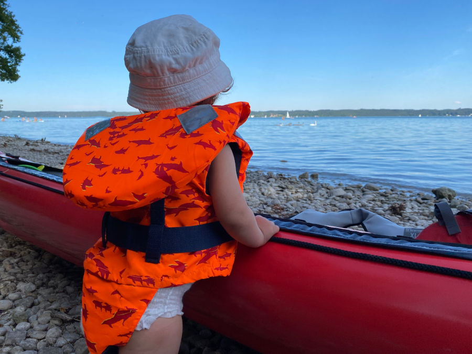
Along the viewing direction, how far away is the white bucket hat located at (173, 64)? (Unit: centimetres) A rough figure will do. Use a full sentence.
The z-distance from the camera to the white bucket hat located at (173, 64) is 89 centimetres.

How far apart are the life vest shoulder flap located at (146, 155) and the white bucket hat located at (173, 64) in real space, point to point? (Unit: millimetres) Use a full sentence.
A string stretched from the life vest shoulder flap located at (146, 155) to the white bucket hat located at (173, 64) would measure 179 millimetres.

